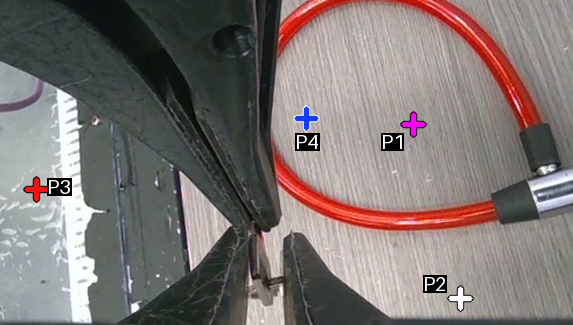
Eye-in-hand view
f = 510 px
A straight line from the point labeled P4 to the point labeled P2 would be 0.165 metres long.
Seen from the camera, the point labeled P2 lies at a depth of 0.313 metres.
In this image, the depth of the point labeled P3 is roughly 0.485 metres.
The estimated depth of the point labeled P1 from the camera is 0.346 metres.
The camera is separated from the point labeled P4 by 0.381 metres.
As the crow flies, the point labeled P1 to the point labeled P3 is 0.363 metres.
